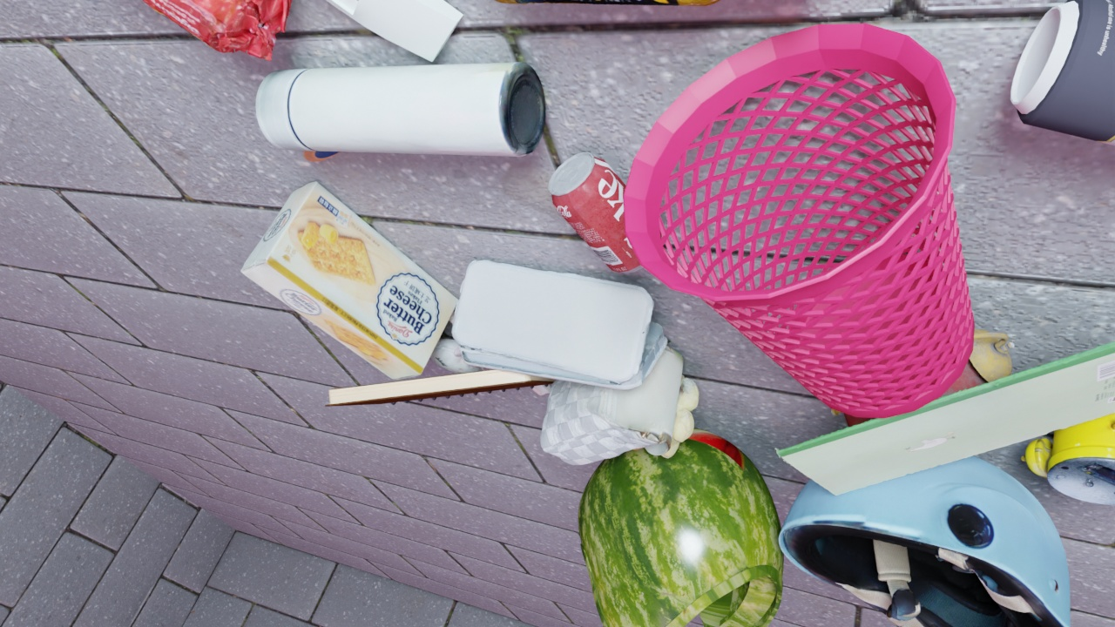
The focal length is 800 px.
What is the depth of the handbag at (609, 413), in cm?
86.0
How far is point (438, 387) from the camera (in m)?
0.891
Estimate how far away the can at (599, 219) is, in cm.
63.7
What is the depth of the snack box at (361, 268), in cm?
84.0
